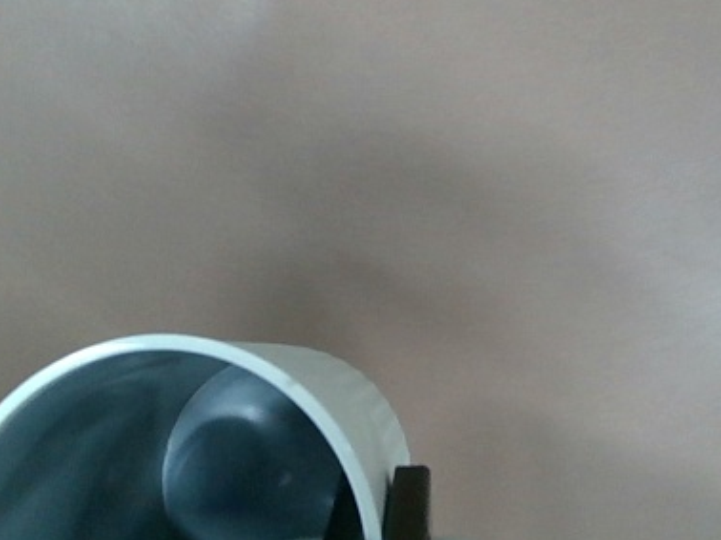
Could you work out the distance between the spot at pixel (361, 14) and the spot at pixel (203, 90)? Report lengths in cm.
Approx. 8.0 centimeters
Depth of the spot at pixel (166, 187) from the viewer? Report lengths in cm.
Approx. 34.6 centimeters
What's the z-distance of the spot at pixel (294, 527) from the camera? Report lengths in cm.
Approx. 22.4 centimeters
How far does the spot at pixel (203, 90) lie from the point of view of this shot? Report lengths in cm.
Approx. 33.7 centimeters
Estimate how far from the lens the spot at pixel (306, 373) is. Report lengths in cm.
Approx. 22.7 centimeters
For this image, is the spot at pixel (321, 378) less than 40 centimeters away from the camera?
Yes
